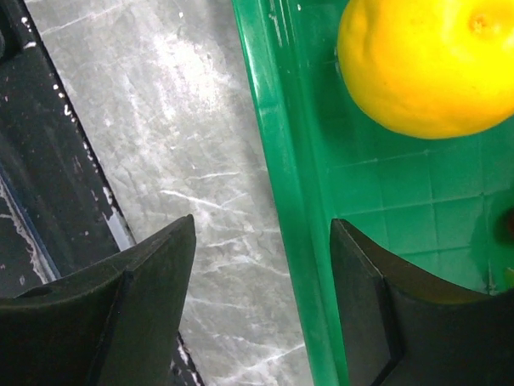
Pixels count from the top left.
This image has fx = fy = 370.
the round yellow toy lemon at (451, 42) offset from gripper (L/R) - right: 5.8 cm
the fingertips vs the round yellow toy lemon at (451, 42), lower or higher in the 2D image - lower
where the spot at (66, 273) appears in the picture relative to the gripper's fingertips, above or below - below
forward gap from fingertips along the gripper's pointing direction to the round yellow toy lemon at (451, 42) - 2.1 cm
